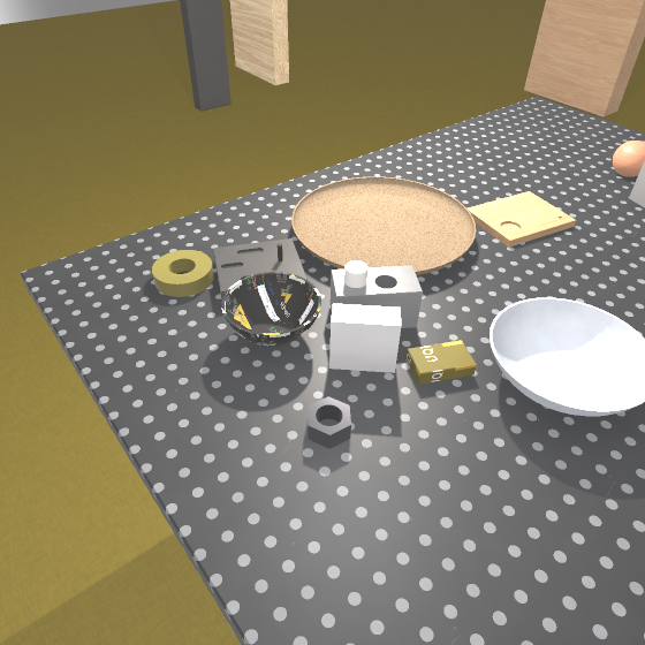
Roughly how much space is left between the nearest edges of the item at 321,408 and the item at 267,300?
74 millimeters
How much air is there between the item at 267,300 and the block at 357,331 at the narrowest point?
15 millimeters
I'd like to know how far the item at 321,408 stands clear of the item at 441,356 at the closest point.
83 millimeters
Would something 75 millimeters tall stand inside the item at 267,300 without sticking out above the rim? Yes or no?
no
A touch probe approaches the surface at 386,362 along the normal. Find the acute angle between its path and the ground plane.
0 degrees
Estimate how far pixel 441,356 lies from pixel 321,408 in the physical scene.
140 millimeters
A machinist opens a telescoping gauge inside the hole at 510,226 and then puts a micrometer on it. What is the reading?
28 millimeters
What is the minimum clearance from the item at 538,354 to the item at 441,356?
20 millimeters
